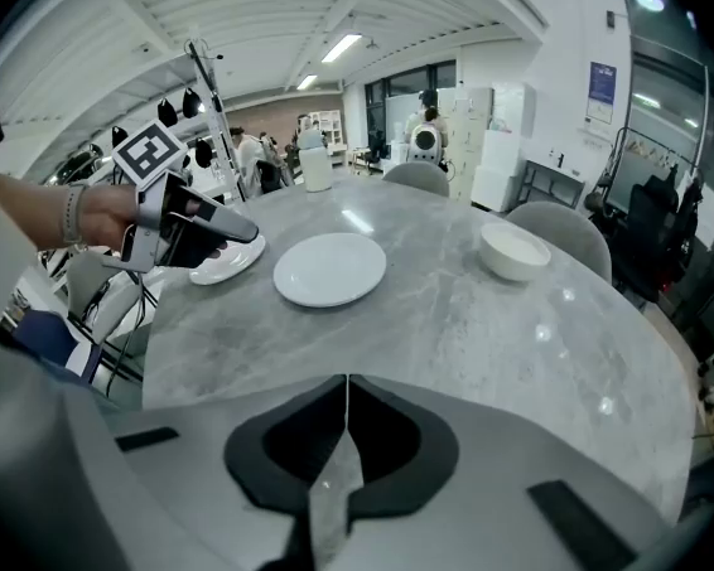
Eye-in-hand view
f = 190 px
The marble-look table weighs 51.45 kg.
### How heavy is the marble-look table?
51.45 kg

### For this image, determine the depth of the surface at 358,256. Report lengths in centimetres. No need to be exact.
about 27 cm

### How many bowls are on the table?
There is one bowl on the table.

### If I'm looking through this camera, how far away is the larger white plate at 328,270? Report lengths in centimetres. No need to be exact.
about 26 cm

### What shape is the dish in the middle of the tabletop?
It is round.

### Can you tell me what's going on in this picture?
A hand with a gripper device bearing a black-and-white square marker reaches over a grey marble-look table set with white dishes, in a bright room with people in the background.

